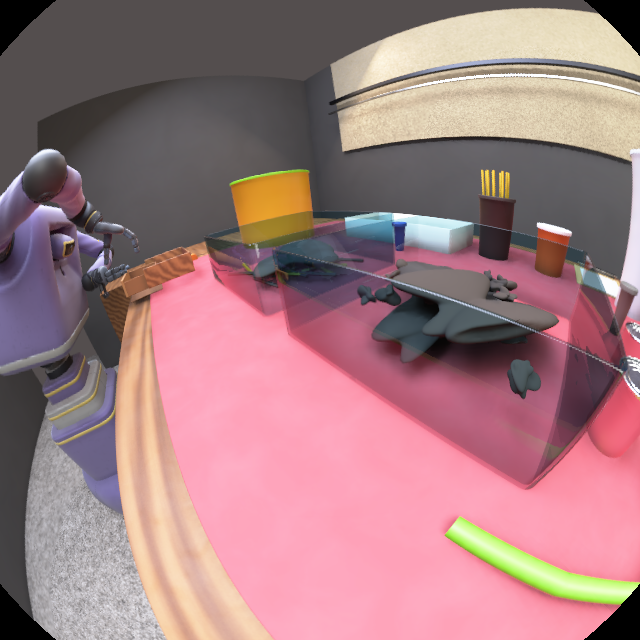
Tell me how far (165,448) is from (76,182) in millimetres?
511

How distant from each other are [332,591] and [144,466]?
20.3cm

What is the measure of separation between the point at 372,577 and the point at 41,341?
0.830 metres

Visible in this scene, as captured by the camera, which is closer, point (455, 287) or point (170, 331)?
point (455, 287)

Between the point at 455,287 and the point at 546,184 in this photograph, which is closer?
the point at 455,287

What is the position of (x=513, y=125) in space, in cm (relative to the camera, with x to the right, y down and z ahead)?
(103.5, -104.0, 75.2)

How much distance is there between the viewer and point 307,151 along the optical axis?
6.759ft

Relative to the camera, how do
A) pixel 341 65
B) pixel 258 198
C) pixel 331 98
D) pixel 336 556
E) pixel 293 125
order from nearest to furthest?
pixel 336 556, pixel 258 198, pixel 341 65, pixel 331 98, pixel 293 125

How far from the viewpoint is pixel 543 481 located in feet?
0.355

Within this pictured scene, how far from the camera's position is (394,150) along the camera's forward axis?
146.7 centimetres

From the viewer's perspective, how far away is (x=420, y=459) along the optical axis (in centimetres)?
16.2

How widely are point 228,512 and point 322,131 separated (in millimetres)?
2585

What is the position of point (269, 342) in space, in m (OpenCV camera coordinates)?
(-0.068, 0.030, 0.331)

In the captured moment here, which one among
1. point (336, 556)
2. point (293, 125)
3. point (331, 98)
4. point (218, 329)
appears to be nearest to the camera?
point (336, 556)

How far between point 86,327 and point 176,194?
1.287 metres

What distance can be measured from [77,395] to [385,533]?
95.7 centimetres

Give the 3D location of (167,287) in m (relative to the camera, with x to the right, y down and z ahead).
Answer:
(-0.452, -0.096, 0.643)

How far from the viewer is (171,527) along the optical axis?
0.125 meters

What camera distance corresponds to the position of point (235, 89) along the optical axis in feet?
4.608

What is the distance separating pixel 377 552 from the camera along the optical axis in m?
0.105

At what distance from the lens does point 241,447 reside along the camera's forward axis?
19.0 centimetres

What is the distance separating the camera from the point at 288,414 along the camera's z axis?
0.221 meters

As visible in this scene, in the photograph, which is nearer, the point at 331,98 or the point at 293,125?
the point at 331,98
